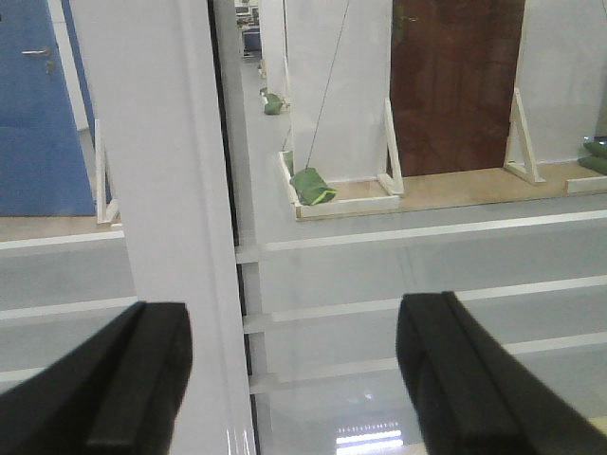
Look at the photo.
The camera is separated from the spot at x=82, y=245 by 15.4 inches.
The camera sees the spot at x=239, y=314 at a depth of 14.5 inches.
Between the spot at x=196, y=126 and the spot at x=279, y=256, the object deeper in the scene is the spot at x=279, y=256.
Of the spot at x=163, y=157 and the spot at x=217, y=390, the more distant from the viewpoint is the spot at x=217, y=390.
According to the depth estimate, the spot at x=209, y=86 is 12.4 inches from the camera.
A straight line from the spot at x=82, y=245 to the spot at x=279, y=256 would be 6.4 inches long.
